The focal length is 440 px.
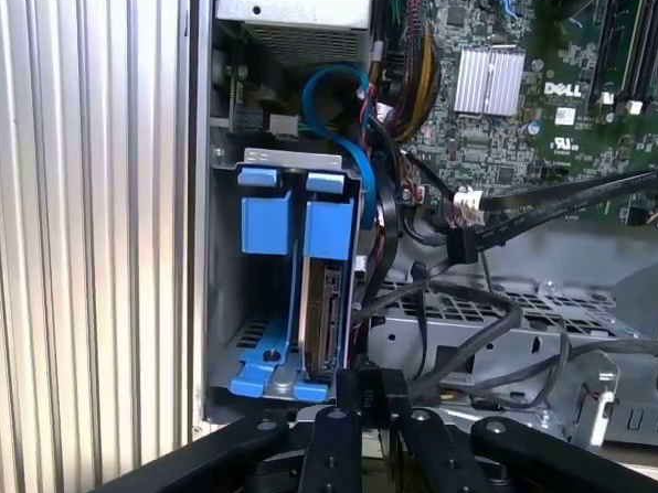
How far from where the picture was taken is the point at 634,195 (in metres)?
0.320

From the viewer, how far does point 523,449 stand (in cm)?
9.7

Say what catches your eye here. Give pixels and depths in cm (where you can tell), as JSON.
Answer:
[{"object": "green board", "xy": [510, 128], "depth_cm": 31.4}, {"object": "black plug", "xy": [463, 239]}, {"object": "blue wire", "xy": [310, 103]}, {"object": "disk", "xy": [328, 304], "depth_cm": 21.3}]

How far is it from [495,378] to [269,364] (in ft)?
0.441

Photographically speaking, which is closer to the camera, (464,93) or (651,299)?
(651,299)

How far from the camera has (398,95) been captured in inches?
11.28

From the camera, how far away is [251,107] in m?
0.207

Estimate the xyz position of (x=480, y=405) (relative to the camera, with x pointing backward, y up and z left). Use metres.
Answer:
(-0.255, -0.094, -0.090)

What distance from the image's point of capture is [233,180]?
0.235 metres

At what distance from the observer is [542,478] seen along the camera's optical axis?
0.301 ft

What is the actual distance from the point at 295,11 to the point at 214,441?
0.158 m

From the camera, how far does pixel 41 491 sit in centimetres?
42.6

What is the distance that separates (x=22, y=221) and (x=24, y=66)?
0.414 ft

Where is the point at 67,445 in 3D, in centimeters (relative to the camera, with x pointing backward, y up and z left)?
(-41.4, -19.0, 25.0)

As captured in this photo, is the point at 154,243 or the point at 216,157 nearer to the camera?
the point at 216,157

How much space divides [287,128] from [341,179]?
0.228 feet

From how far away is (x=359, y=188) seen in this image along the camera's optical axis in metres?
0.198

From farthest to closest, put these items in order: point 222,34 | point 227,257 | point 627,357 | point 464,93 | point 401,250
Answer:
point 401,250 → point 464,93 → point 627,357 → point 227,257 → point 222,34
